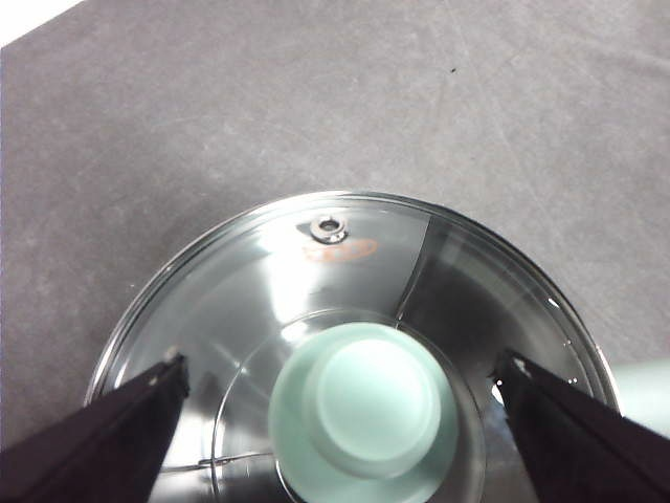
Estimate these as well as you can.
Query: Measure how much further back the spot at pixel column 115, row 343 is relative to the spot at pixel column 564, row 406.
(a) 5 cm
(b) 3 cm
Result: a
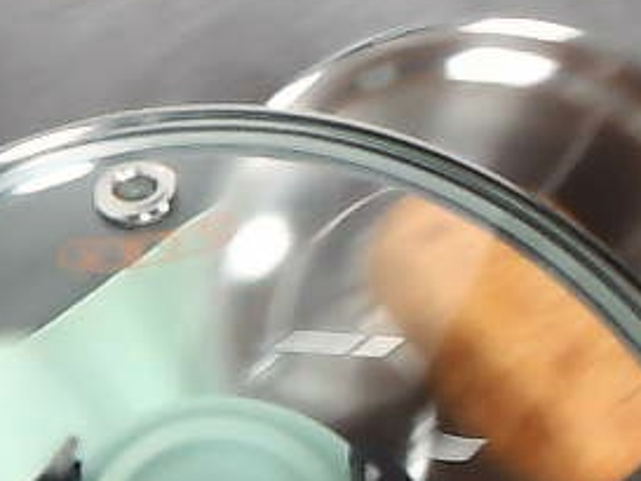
Query: Measure how much further back the spot at pixel column 311, row 48 is relative to the spot at pixel column 569, row 388.
(a) 29 cm
(b) 20 cm
(c) 43 cm
(d) 14 cm
Result: b
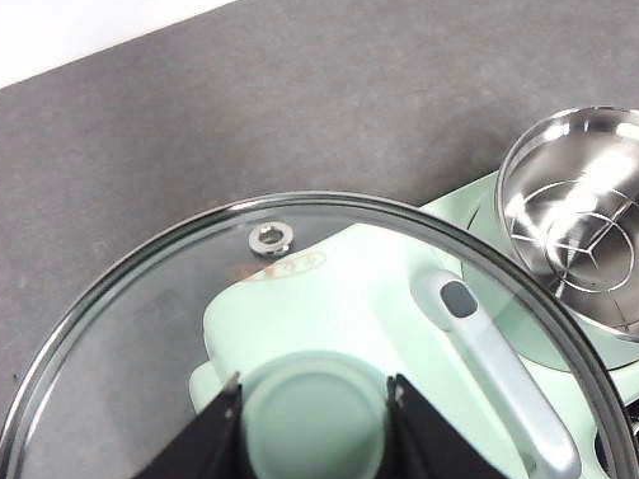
Query: Measure how much further back the spot at pixel column 59, row 239 is relative to the spot at pixel column 405, row 233.
(a) 16 cm
(b) 8 cm
(c) 31 cm
Result: c
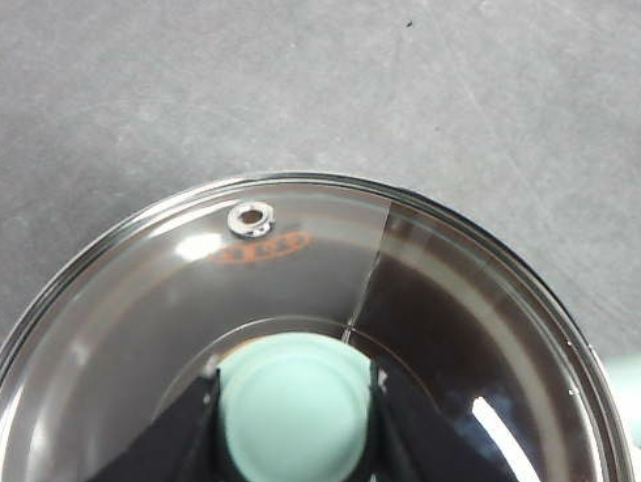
Query: Measure how much further back the spot at pixel column 499, row 129 is relative to the spot at pixel column 542, row 338.
(a) 39 cm
(b) 23 cm
(c) 13 cm
Result: b
